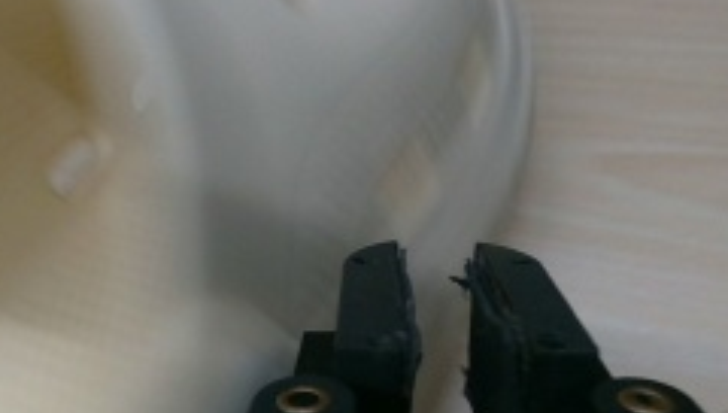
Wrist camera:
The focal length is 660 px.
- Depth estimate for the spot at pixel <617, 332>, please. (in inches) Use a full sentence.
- The image puts the spot at pixel <617, 332> at a depth of 6.3 inches.
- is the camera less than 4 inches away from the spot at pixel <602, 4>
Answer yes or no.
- No.
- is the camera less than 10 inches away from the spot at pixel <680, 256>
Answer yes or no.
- Yes.
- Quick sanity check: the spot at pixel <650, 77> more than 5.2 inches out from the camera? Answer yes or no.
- Yes.
